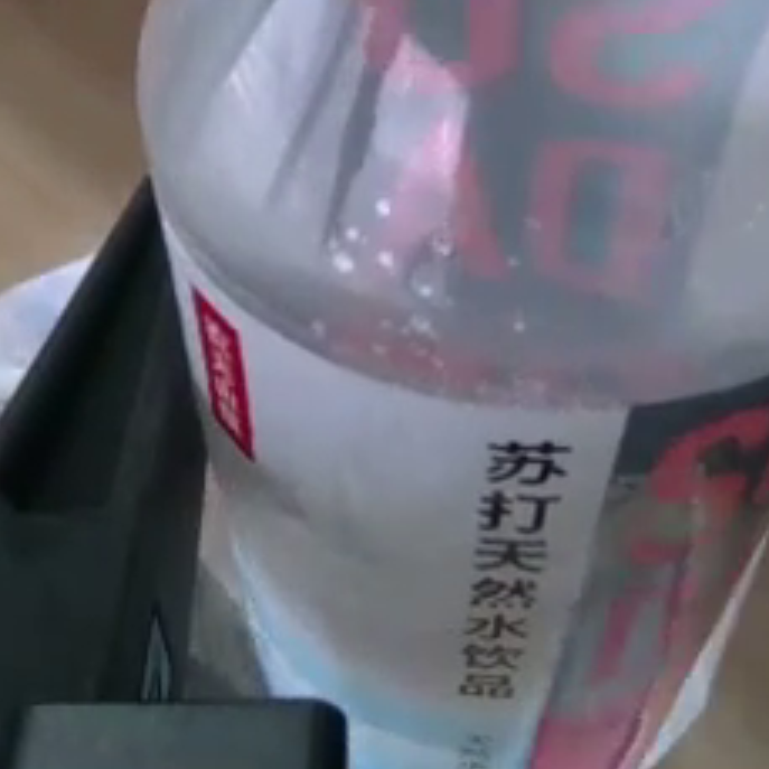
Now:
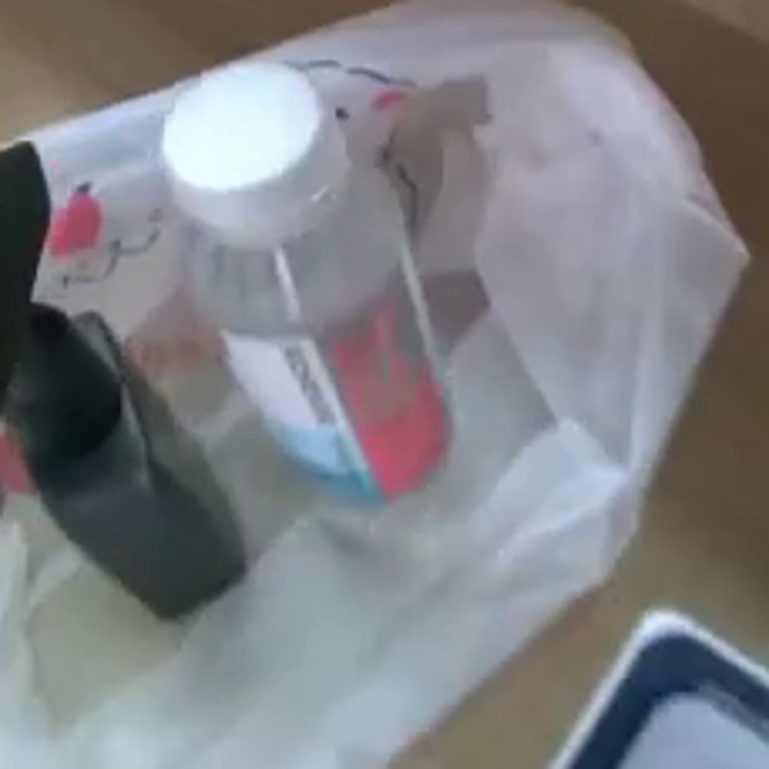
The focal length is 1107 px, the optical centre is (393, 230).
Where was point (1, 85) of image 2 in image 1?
[60, 207]
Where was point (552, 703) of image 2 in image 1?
out of view
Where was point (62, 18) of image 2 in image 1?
[123, 135]
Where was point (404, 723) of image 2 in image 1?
out of view
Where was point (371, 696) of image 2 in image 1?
out of view
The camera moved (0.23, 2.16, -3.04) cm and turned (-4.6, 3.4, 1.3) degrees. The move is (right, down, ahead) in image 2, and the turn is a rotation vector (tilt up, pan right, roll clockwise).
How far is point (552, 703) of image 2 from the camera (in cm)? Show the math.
Same point in image 1: out of view, so can't triangulate
Depth by eye ~ 34.5 cm
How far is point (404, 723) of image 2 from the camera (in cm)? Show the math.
Same point in image 1: out of view, so can't triangulate
Depth by eye ~ 34.1 cm
